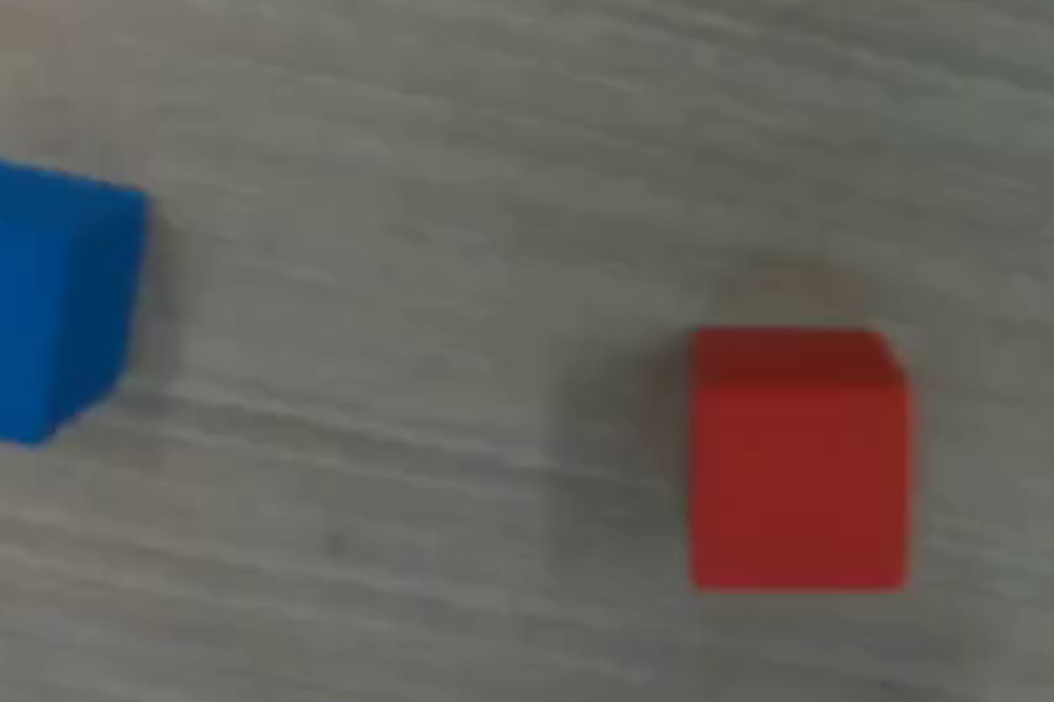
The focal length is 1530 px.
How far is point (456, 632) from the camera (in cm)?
20.8
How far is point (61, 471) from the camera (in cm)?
20.2
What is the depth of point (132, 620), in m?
0.21
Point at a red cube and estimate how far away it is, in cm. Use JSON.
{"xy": [801, 413], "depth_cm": 17.5}
